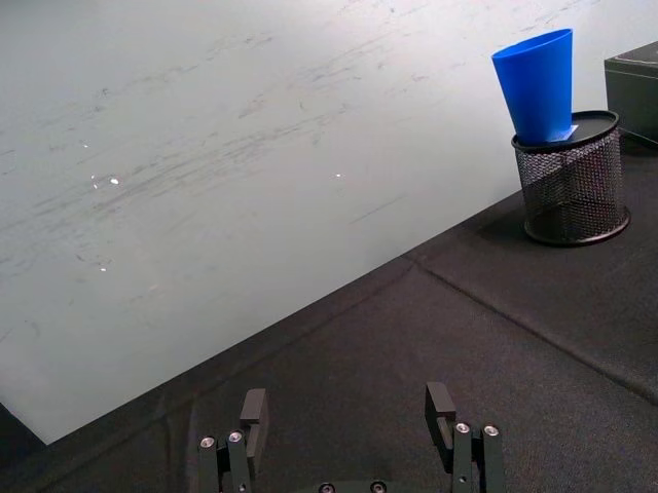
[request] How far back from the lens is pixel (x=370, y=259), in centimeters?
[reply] It's 77.1cm away.
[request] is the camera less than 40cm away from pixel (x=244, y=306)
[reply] no
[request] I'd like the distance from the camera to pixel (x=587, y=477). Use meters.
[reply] 0.204m.
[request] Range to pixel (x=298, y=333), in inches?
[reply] I'd say 16.1in.
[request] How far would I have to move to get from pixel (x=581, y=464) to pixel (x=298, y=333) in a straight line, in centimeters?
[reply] 25.9cm or so.
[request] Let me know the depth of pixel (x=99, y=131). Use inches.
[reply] It's 22.6in away.
